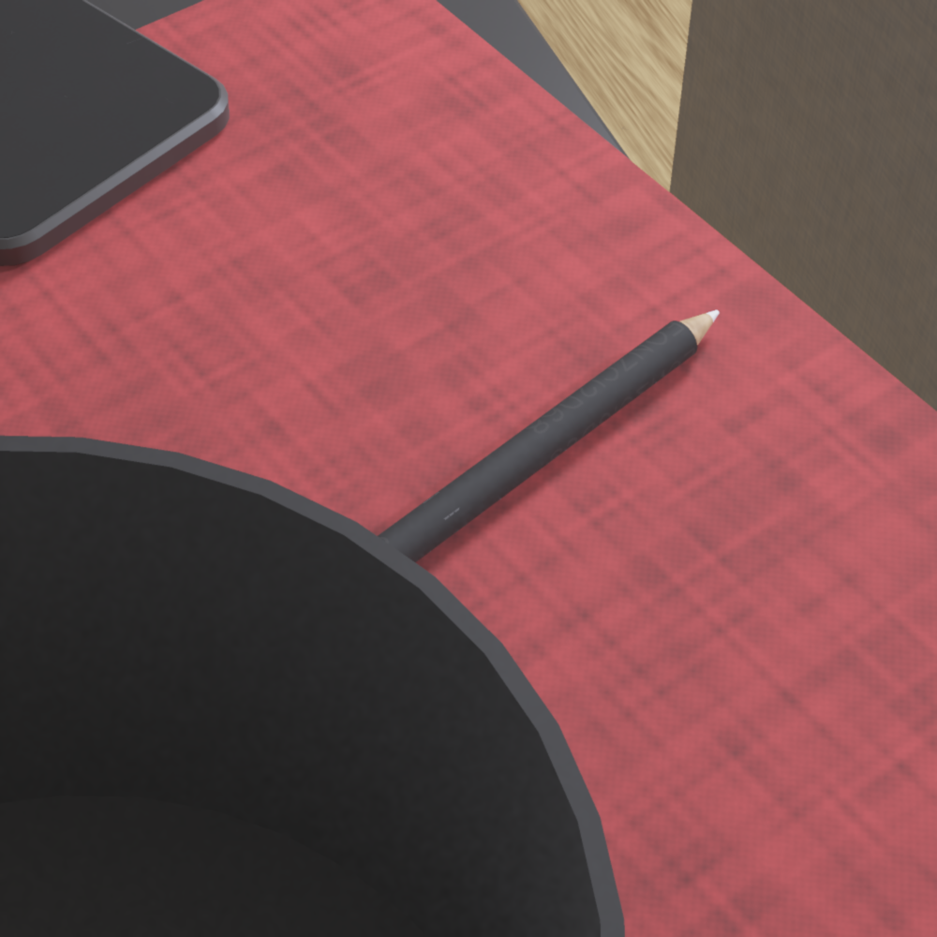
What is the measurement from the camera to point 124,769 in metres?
0.364

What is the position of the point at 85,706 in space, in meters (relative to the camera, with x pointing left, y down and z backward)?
(0.065, 0.040, -0.350)

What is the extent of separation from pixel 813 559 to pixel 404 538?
0.269ft

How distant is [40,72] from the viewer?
0.496m

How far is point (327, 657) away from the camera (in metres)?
0.318

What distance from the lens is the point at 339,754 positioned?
13.25 inches

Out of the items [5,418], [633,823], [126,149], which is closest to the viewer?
[633,823]

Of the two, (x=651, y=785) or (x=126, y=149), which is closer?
(x=651, y=785)

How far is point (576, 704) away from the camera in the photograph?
390 mm

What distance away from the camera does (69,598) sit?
12.94 inches

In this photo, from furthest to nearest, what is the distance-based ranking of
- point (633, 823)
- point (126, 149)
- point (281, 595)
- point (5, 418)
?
point (126, 149) → point (5, 418) → point (633, 823) → point (281, 595)

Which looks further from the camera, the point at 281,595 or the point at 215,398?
the point at 215,398

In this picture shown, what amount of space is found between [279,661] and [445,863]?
1.65 inches

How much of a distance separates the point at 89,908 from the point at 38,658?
0.156 ft

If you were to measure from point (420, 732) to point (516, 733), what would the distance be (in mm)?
35

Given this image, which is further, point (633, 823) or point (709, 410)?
point (709, 410)

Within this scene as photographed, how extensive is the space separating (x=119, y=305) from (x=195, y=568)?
5.99 inches

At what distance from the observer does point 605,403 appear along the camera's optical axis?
43.0 centimetres

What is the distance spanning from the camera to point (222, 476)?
0.301m

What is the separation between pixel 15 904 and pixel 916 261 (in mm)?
811

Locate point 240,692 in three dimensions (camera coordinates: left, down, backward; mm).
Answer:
(37, 37, -338)

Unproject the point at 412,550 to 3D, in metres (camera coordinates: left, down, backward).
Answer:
(0.011, 0.016, -0.405)

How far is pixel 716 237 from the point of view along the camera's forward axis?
474mm
